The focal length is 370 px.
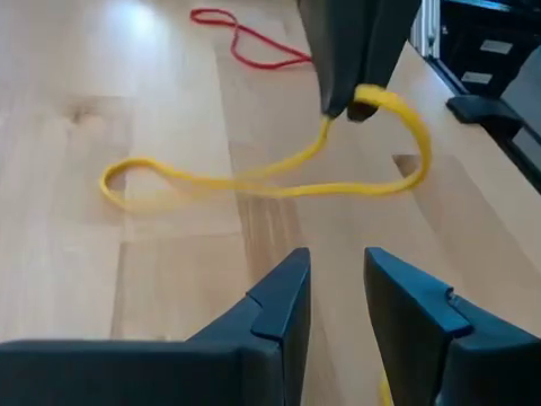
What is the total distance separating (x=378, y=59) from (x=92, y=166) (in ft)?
0.444

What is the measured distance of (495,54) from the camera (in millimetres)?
441

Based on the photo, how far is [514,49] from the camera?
440 mm

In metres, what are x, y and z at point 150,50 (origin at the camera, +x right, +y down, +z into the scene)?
(-0.077, -0.099, 0.244)

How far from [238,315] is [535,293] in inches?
6.16

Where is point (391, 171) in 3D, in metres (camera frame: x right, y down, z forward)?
(0.068, -0.017, 0.198)

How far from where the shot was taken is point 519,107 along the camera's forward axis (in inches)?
83.69

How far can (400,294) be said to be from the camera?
0.074 meters

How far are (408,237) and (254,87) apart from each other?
134 millimetres

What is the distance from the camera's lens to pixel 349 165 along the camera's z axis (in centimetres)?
19.7

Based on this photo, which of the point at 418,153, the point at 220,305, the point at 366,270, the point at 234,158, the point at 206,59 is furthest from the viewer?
the point at 206,59

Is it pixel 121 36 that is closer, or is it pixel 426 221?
pixel 426 221

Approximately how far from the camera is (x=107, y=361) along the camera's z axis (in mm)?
36

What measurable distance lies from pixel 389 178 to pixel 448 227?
40mm

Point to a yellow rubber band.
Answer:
(266, 179)

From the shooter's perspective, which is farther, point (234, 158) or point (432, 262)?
point (234, 158)

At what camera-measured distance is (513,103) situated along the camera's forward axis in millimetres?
2158

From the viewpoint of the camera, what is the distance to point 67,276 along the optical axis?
0.432 feet
